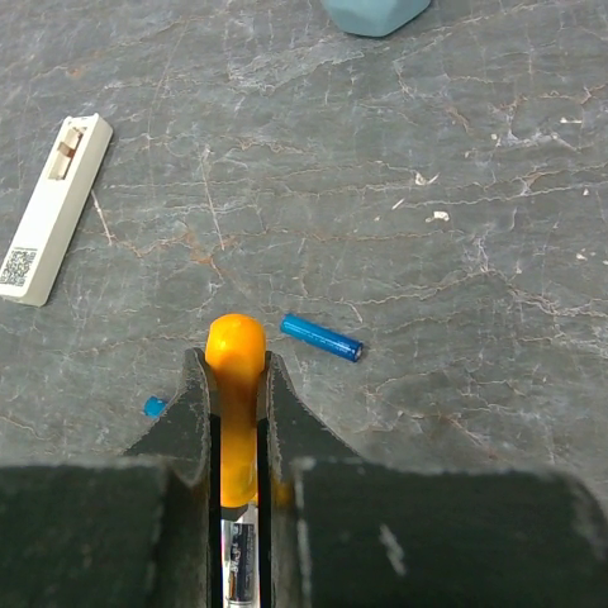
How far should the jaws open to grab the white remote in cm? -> 3.9 cm
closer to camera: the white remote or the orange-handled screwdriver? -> The orange-handled screwdriver
